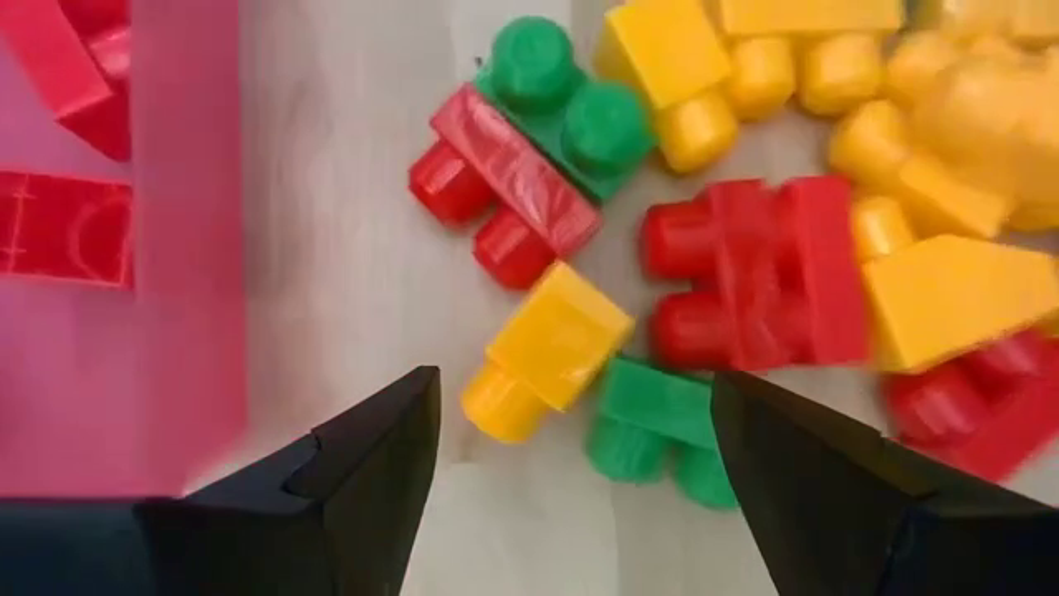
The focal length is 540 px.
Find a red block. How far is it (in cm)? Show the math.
Position in the image: (483, 166)
Opposite edges: (435, 131), (557, 257)
Apparent span = sqrt((557 - 435)**2 + (257 - 131)**2) = 175 px
Physical span ~ 5.6 cm
Distance from the camera = focal length * physical span / apparent span = 540 * 5.6 / 175 = 17.3 cm
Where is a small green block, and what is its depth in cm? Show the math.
Position in the image: (579, 115)
Opposite edges: (499, 36), (634, 169)
Apparent span = sqrt((634 - 499)**2 + (169 - 36)**2) = 190 px
Physical span ~ 6.0 cm
Distance from the camera = focal length * physical span / apparent span = 540 * 6.0 / 190 = 17.1 cm
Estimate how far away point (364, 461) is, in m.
0.066
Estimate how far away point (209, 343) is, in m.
0.165
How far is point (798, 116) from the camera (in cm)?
20.7
